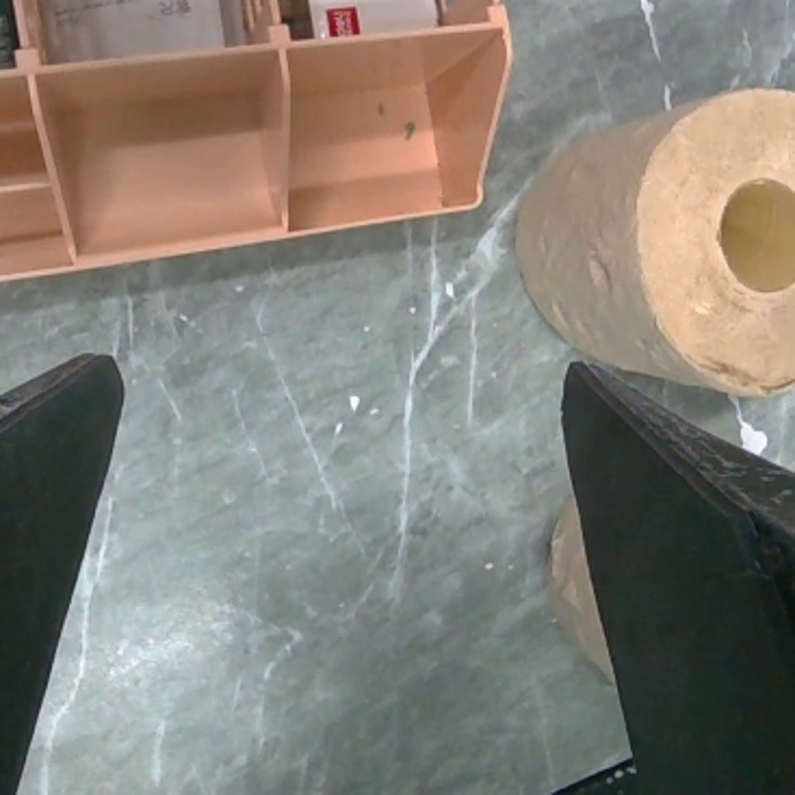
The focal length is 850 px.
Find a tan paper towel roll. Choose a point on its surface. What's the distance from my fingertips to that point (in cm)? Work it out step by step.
Where the fingertips would meet: pixel (377, 388), depth: about 14.9 cm
Tan paper towel roll: pixel (702, 243), depth: about 30.3 cm
Ahead = object depth - fingertip depth = 30.3 - 14.9 = 15.4 cm
Right of the fingertips: about 11.8 cm
Down from the fingertips: about -3.2 cm
Total distance = sqrt(ahead^2 + right^2 + down^2) = sqrt(15.4^2 + 11.8^2 + (-3.2)^2) = 19.7 cm
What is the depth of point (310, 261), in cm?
37.5
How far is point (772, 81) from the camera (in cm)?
43.8
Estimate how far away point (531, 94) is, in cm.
40.3
